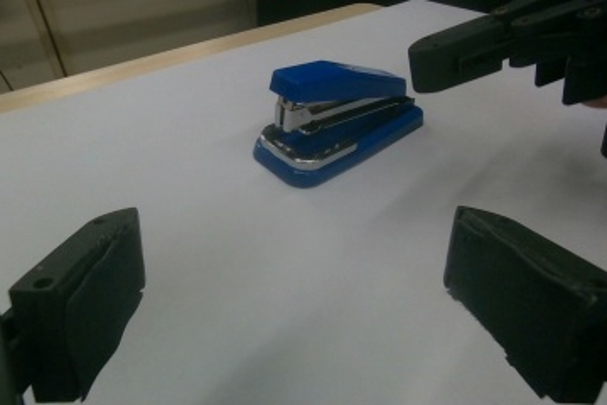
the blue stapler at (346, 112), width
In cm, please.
7cm
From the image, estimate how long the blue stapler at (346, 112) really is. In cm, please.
11cm
